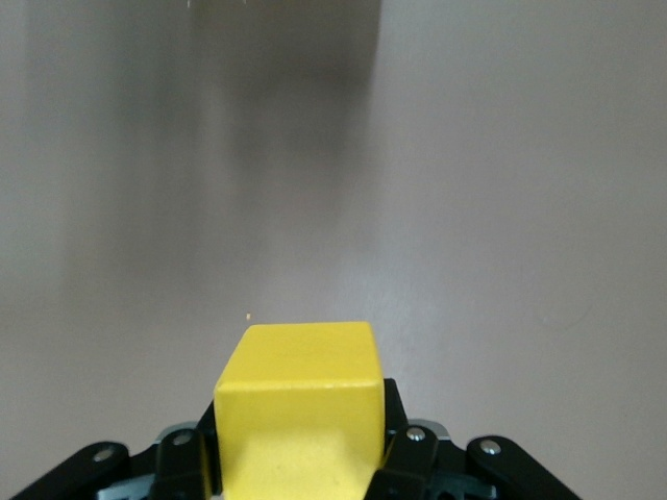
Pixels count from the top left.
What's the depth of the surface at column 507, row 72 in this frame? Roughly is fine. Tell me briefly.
From the lens, the surface at column 507, row 72 is about 38 centimeters away.

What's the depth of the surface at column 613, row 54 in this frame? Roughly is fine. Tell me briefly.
From the lens, the surface at column 613, row 54 is about 37 centimeters away.

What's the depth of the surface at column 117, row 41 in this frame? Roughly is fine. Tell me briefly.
From the lens, the surface at column 117, row 41 is about 39 centimeters away.

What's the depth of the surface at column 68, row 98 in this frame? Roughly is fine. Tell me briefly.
From the lens, the surface at column 68, row 98 is about 40 centimeters away.

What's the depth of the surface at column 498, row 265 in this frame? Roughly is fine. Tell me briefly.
From the lens, the surface at column 498, row 265 is about 39 centimeters away.

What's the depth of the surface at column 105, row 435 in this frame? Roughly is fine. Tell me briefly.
From the lens, the surface at column 105, row 435 is about 43 centimeters away.

